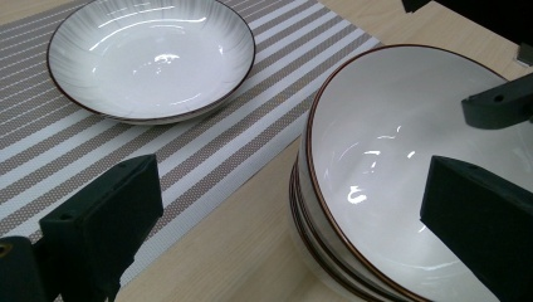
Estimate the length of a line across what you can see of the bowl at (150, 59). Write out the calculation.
Physical size ≈ 17.3 cm
Edges: (48, 62), (253, 62)
Size in the image = 253 - 48 = 205 px
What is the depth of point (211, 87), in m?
0.26
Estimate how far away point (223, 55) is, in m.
0.29
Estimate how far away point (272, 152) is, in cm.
24.4
